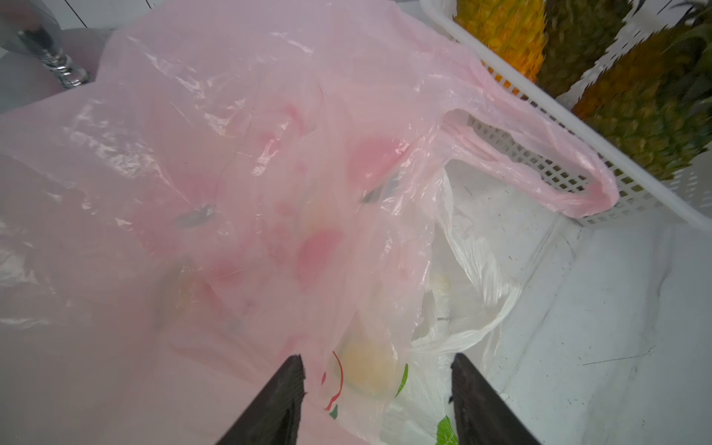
The arm brings its fingertips to the white basket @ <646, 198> by translating the gripper 25.5cm right, 0.4cm up and 14.9cm forward.
The arm brings its fingertips to the pineapple @ <505, 23> by translating the gripper 14.0cm right, 14.2cm up and 24.5cm forward.
